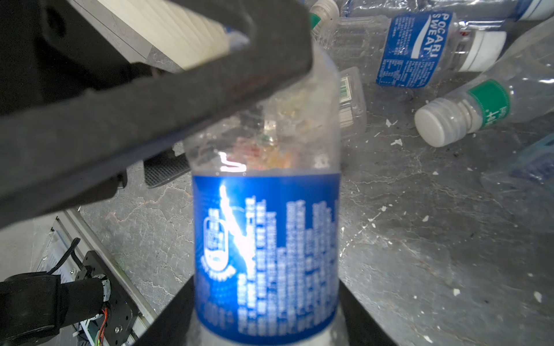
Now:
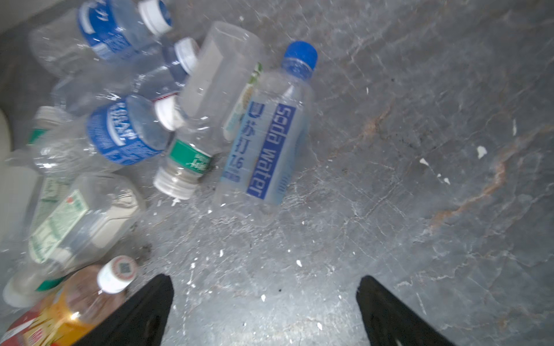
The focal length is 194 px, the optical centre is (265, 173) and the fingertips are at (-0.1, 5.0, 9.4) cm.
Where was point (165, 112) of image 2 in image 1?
[483, 46]
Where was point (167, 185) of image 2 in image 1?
[444, 119]
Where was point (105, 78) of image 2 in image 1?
out of view
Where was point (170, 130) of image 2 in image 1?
[464, 69]
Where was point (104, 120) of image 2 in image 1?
[419, 24]
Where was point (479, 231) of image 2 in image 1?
out of view
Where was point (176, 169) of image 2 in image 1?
[469, 109]
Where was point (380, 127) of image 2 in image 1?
out of view
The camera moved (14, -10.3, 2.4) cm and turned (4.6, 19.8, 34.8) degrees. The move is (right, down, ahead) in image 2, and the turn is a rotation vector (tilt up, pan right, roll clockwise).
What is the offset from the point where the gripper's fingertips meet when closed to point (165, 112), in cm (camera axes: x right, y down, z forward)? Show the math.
Match in image 1: (483, 46)
Lens distortion: small
Corrected for the turn = (483, 46) rotated by (-4.6, -19.8, -34.8) degrees = (293, 28)
Parallax in x = 293 - 165 = 128 px
Pixels from centre = 293 - 265 = 28 px
Depth = (focal length * move right - pixels from centre * move ahead) / parallax = (194 * 14 - 28 * 2.4) / 128 = (2716 - 67.2) / 128 = 2648.8 / 128 = 20.7 cm
Right of the camera ≈ -10.6 cm
Down from the camera ≈ -6.1 cm
Offset = (right, down, depth) - fingertips = (-10.6, -6.1, 20.7) - (-0.1, 5.0, 9.4) = (-10.5, -11.1, 11.3) cm
Would closing now pinch that exact spot? no
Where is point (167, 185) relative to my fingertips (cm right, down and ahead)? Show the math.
Match in image 1: (444, 119)
Lens distortion: small
Corrected for the turn = (444, 119) rotated by (-4.6, -19.8, -34.8) degrees = (304, 86)
Parallax in x = 304 - 167 = 137 px
Pixels from centre = 304 - 265 = 39 px
Depth = (focal length * move right - pixels from centre * move ahead) / parallax = (194 * 14 - 39 * 2.4) / 137 = (2716 - 93.6) / 137 = 2622.4 / 137 = 19.1 cm
Right of the camera = (x - centre x) * depth / focal length = (167 - 265) * 19.1 / 194 = -9.6 cm
Down from the camera = (y - centre y) * depth / focal length = (185 - 173) * 19.1 / 194 = 1.2 cm
Offset = (right, down, depth) - fingertips = (-9.6, 1.2, 19.1) - (-0.1, 5.0, 9.4) = (-9.5, -3.8, 9.7) cm
Would closing now pinch that exact spot? no
